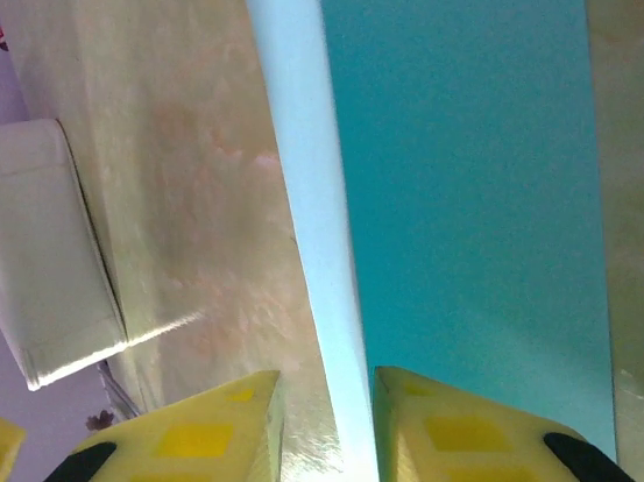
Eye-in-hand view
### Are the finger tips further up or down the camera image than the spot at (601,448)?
Up

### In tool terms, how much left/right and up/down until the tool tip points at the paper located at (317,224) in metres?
0.003 metres left / 0.004 metres up

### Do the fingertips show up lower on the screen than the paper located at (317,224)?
Yes

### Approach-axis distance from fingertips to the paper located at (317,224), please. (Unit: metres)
About 0.069 metres

